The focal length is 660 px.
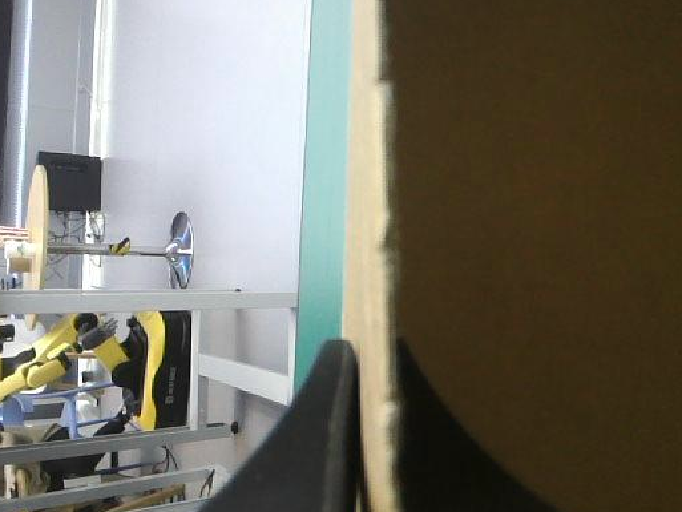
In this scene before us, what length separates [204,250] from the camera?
3.139 metres

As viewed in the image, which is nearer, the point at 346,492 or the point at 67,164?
the point at 346,492

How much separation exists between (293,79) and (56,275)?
2.237m

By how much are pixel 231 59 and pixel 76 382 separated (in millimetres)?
1899

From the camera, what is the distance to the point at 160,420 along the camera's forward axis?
303.6 cm

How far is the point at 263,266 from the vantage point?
8.642 feet

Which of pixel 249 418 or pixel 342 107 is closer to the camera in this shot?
pixel 342 107

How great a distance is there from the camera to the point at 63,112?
4132 mm

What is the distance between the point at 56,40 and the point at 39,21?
0.452 feet

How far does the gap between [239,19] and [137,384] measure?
174.8 cm

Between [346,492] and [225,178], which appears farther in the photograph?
[225,178]

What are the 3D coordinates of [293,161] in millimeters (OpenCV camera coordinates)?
(-181, -358, 2470)

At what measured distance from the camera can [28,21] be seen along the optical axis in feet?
13.043

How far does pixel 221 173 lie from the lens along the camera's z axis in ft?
9.900

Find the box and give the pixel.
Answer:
(577, 196)

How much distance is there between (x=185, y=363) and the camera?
120.82 inches

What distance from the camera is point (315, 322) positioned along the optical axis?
1.818 ft

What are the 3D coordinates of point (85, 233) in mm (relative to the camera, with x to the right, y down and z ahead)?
(-1624, -149, 4260)
